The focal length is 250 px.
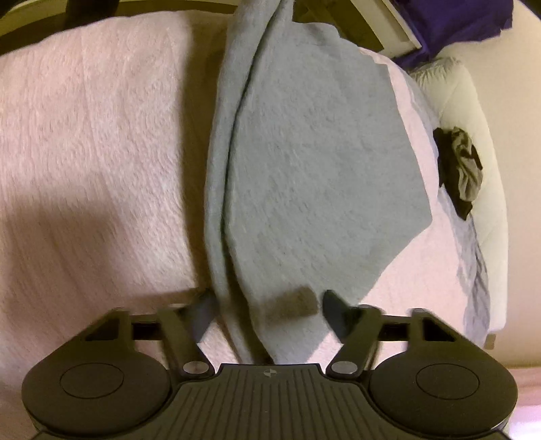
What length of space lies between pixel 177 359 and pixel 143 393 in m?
0.02

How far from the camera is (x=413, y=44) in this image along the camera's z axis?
0.65 m

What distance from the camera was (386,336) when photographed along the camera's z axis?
81 millimetres

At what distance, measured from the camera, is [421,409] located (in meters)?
0.04

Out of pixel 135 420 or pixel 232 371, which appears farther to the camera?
pixel 232 371

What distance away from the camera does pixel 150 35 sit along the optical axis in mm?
121

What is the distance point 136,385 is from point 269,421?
33 millimetres

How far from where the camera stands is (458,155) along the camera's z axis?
67.7 cm

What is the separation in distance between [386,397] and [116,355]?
7.1cm

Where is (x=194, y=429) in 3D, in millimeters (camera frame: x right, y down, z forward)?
(-16, 39, 38)

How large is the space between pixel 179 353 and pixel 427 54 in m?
1.24

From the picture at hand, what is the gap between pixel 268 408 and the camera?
0.04m

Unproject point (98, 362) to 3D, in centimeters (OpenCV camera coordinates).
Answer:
(-4.9, 3.5, 5.1)

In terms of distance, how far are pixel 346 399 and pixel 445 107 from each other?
3.699 ft

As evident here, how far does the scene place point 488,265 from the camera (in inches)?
31.36

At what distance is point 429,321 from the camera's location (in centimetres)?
7.4

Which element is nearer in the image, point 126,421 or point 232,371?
point 126,421

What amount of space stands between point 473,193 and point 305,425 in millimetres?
963

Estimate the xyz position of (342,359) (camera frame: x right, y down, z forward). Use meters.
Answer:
(0.019, 0.035, 0.062)

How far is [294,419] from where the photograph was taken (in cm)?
4.2
